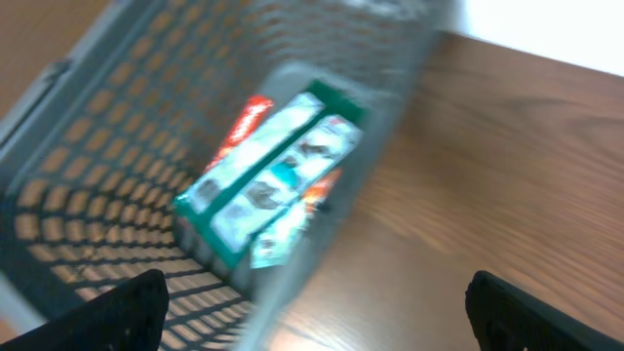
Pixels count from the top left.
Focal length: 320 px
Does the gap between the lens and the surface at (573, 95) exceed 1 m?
no

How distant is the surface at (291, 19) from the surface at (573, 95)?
Approximately 0.436 m.

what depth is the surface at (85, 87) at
I'd estimate 0.306 m.

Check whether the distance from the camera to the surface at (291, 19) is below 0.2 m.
no

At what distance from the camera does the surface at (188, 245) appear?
Somewhere near 0.475 m.

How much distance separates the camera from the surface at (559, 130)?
0.461 m.

